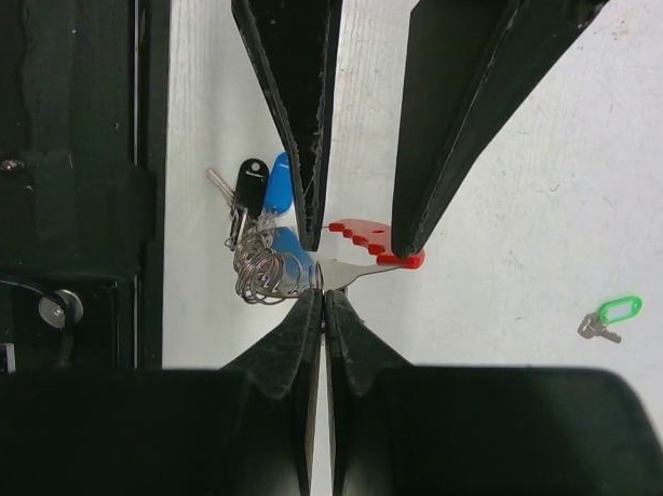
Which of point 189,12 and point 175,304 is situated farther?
point 175,304

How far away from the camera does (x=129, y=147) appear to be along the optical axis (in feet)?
0.99

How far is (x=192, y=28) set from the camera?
0.29 m

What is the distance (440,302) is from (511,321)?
0.08 metres

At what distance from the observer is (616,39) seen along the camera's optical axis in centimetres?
34.3

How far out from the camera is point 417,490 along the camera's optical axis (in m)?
0.03

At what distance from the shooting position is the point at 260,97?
309 millimetres

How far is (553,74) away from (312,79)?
33.3 cm

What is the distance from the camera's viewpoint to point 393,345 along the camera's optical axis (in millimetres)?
376

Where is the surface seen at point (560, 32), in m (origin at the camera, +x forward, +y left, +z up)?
(0.080, -0.044, 0.041)

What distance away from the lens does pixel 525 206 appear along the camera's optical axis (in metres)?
0.37

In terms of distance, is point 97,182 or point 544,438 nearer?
point 544,438

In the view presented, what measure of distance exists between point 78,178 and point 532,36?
311mm

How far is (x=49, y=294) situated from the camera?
30.2cm

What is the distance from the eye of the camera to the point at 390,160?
335mm

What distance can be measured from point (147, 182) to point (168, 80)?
0.07 meters

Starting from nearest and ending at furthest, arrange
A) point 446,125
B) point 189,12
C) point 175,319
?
point 446,125 → point 189,12 → point 175,319

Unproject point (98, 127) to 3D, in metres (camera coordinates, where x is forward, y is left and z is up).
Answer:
(0.295, 0.163, 0.085)

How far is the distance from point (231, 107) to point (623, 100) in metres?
0.33

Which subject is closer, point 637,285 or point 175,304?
point 175,304

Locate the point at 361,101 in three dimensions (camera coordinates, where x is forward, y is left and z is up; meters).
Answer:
(0.321, -0.022, 0.111)

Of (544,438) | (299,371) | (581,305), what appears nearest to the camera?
(544,438)

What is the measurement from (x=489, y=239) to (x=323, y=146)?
0.30 metres
